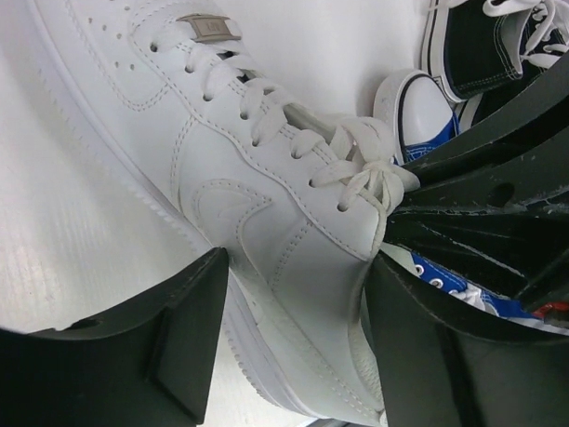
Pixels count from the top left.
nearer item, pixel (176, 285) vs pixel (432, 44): pixel (176, 285)
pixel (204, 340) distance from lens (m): 0.11
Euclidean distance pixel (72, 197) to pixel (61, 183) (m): 0.01
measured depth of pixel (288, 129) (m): 0.14
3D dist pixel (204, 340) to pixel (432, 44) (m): 0.34
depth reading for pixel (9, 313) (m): 0.19
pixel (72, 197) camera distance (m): 0.20
